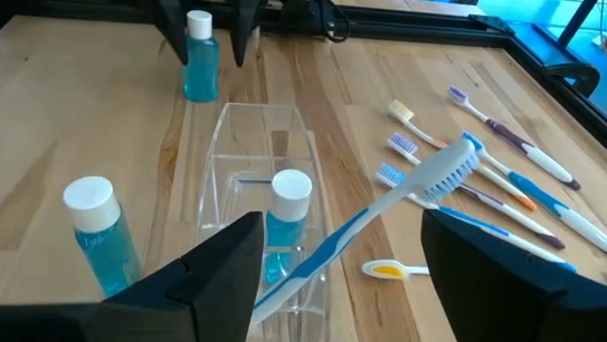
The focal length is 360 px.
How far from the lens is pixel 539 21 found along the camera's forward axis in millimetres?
3004

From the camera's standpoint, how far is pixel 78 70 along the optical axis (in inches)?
15.74

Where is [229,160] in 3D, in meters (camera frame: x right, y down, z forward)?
(-0.068, -0.010, 0.337)

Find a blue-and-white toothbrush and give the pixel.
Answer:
[399,189]

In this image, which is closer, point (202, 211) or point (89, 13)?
point (202, 211)

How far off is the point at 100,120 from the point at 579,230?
46.2 centimetres

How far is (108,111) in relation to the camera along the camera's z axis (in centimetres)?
36.1

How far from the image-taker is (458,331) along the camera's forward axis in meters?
0.086

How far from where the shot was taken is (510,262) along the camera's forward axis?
0.230ft

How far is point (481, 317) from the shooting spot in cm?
7.6

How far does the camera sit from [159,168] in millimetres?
320

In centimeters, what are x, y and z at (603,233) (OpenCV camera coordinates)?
(28.0, 5.8, 32.8)

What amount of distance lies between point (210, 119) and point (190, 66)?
0.055 metres

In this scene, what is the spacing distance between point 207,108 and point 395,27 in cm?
34.0

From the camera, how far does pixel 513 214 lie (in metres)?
0.322

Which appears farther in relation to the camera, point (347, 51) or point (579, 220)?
point (347, 51)

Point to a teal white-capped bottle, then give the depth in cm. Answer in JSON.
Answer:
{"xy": [287, 216], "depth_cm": 20.2}
